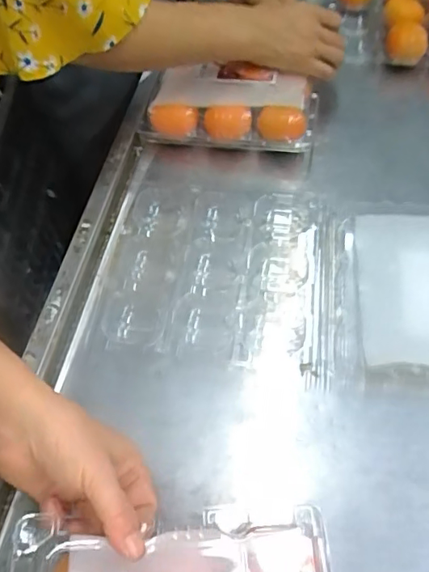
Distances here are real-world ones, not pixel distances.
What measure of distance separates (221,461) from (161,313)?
14.9 centimetres

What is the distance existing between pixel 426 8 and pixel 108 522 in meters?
0.725

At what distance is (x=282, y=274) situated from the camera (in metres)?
0.501

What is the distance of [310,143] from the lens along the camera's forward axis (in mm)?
573

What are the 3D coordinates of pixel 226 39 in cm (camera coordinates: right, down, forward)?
(1.4, -27.8, 56.7)

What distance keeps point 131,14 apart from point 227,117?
14.7 cm

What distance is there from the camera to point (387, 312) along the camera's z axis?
18.10 inches

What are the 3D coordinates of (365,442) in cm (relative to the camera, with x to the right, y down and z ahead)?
(12.5, 12.8, 40.3)

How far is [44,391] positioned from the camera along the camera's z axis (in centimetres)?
30.6

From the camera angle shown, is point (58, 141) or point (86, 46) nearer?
point (86, 46)

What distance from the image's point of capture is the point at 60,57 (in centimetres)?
47.8

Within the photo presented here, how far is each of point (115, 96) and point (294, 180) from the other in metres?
0.300

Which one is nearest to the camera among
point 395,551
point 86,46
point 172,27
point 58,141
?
point 395,551

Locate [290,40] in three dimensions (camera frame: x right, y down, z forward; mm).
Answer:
(89, -285, 580)

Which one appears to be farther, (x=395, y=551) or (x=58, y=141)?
(x=58, y=141)

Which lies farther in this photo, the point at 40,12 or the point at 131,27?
the point at 131,27

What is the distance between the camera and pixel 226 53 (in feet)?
1.907

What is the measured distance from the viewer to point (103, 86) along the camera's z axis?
700 mm

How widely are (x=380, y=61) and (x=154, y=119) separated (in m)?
0.310

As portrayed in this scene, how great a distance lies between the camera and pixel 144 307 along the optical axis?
485 mm

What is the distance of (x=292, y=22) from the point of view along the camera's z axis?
58.0cm

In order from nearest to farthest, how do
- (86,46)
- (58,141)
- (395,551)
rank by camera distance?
(395,551) < (86,46) < (58,141)

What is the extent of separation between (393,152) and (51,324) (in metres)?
0.448
